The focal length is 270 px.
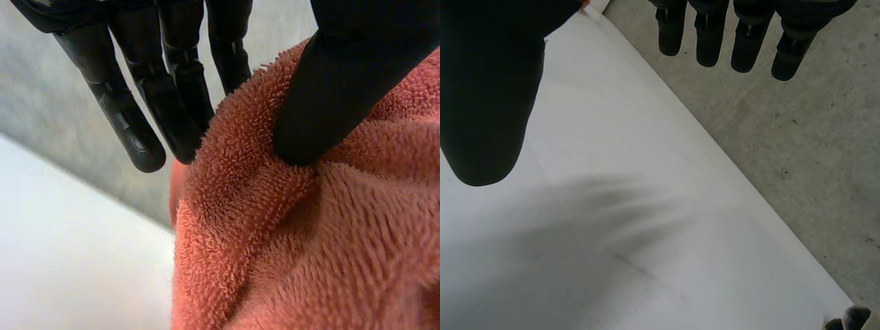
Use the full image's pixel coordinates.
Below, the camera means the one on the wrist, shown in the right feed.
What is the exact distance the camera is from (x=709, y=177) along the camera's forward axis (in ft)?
1.55

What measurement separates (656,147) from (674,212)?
12.9 centimetres

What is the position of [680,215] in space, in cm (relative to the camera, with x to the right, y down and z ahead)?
(2.6, 6.2, 31.6)

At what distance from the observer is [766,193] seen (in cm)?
64.4

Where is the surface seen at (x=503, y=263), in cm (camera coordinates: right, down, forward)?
(-8.7, 5.7, 15.2)

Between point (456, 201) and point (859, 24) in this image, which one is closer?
point (456, 201)

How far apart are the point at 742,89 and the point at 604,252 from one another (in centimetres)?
59.0

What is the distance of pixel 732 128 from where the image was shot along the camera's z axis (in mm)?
689

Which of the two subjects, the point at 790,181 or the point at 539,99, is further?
the point at 790,181

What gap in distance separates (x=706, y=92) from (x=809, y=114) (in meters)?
0.26

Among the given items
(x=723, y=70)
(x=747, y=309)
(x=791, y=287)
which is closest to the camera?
(x=747, y=309)

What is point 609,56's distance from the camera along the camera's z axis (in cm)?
58.9

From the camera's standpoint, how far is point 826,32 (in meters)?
0.58

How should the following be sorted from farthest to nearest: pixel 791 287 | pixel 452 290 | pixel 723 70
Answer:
pixel 723 70, pixel 791 287, pixel 452 290

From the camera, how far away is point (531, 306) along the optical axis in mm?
146

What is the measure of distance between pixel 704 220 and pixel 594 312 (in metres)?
0.21

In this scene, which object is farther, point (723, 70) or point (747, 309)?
point (723, 70)

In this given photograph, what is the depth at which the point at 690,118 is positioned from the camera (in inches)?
27.73

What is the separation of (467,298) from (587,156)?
16.4 centimetres

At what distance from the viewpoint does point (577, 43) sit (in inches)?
19.88

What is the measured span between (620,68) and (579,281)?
0.49m

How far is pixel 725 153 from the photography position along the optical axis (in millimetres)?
701

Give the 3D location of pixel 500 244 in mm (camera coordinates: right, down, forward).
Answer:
(-93, 48, 158)
